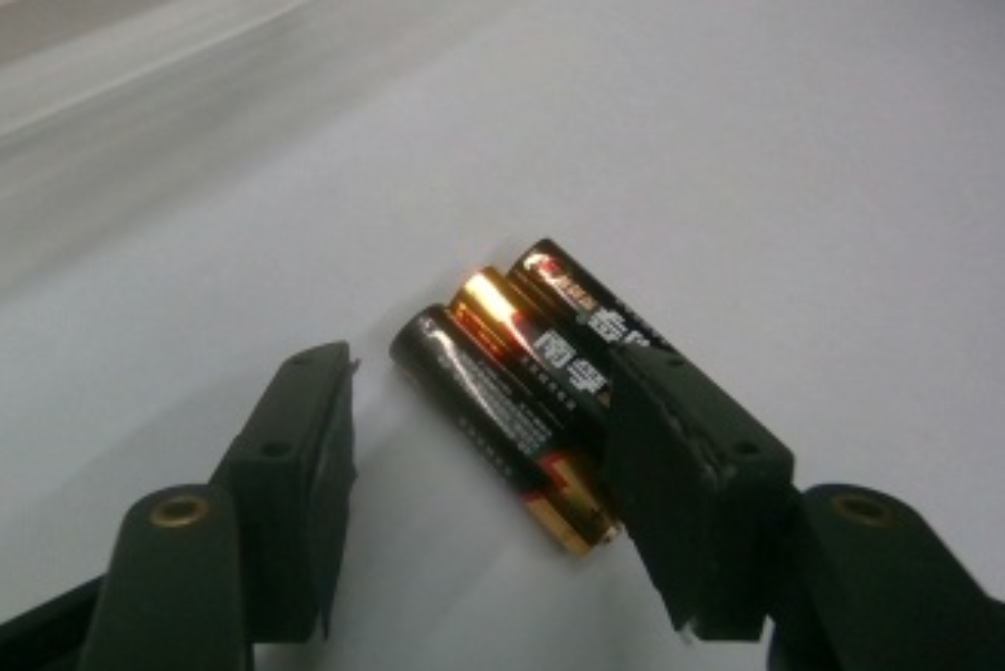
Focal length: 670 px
I'm curious how wide the battery at x=451, y=366 is.
A) 1.2 centimetres
B) 2.3 centimetres
Answer:
A
Give me a length estimate for the battery at x=451, y=366.
A) 8.2 centimetres
B) 5.1 centimetres
C) 3.2 centimetres
D) 13.3 centimetres
Answer:
B
